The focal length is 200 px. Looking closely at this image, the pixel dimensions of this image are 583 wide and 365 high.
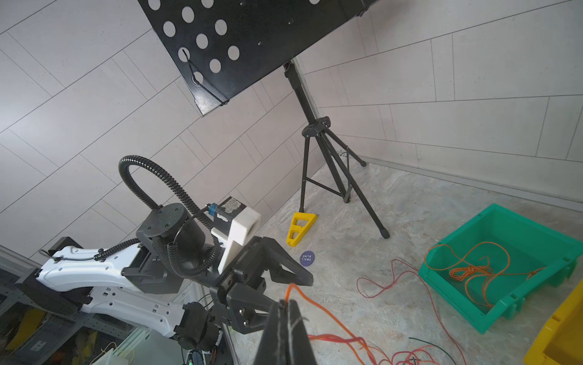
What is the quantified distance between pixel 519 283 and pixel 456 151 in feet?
1.00

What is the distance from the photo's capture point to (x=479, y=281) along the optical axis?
388 millimetres

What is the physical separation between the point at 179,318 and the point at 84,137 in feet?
1.79

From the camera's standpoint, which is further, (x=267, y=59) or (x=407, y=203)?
(x=407, y=203)

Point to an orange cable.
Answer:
[315, 303]

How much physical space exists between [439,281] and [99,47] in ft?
3.17

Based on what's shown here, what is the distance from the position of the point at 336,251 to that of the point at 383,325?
8.07 inches

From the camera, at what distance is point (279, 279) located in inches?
12.47

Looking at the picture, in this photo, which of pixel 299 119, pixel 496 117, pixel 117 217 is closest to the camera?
pixel 496 117

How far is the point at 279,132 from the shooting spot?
87.7 centimetres

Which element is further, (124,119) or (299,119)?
(299,119)

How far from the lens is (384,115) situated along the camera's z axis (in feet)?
2.09

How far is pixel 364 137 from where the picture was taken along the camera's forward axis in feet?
2.55

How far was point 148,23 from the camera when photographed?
0.58 metres

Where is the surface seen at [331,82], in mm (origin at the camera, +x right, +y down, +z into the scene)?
(172, -365, 722)

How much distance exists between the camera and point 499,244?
405 mm

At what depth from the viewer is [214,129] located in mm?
755

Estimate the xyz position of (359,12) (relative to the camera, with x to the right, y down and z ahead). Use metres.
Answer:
(0.139, -0.305, 0.369)
